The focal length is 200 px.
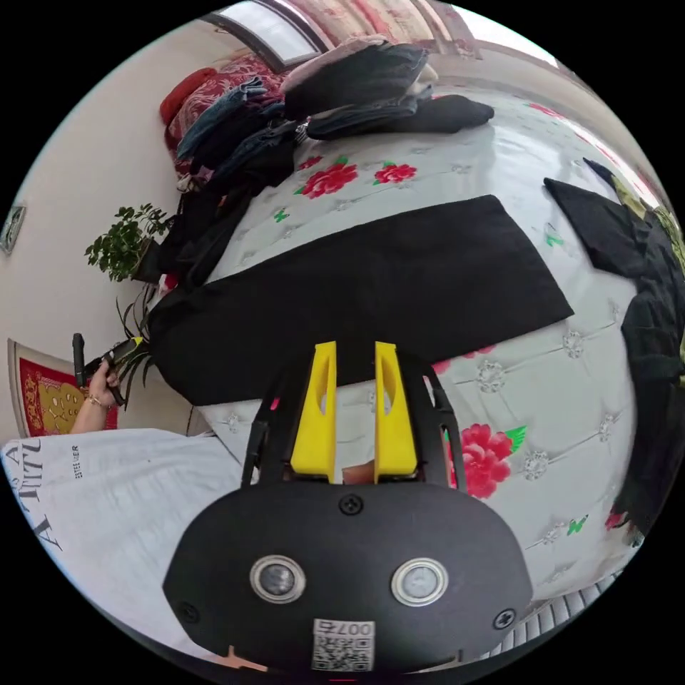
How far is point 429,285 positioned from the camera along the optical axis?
0.257 meters

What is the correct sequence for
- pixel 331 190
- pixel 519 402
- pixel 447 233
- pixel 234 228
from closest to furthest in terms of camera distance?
1. pixel 519 402
2. pixel 447 233
3. pixel 331 190
4. pixel 234 228

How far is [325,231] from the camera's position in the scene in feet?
1.208

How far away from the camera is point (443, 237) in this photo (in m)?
0.263

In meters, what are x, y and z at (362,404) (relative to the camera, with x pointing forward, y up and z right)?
(0.259, -0.072, 0.027)

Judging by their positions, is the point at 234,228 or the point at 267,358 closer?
the point at 267,358

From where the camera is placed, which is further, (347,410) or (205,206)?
(205,206)

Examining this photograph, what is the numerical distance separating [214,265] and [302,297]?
43.4cm

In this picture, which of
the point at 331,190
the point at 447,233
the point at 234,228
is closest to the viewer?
the point at 447,233

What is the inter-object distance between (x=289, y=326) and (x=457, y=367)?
26.4 cm

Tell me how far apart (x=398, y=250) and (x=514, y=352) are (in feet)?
0.736

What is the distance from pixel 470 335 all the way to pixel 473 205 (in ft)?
0.807

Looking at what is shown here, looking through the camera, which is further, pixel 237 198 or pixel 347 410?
pixel 237 198

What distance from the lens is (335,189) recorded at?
40.2 centimetres

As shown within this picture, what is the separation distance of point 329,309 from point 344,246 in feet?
0.416

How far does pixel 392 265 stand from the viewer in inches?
11.35

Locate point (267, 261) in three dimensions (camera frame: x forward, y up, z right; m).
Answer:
(0.417, 0.201, -0.170)

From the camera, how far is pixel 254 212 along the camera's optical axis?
1.779 feet

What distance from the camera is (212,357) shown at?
401 millimetres

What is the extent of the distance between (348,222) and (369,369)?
0.288 metres

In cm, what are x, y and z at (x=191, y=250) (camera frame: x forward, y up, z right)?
(59.1, 38.4, -58.3)

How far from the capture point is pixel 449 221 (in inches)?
10.44

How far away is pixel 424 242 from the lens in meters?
0.275
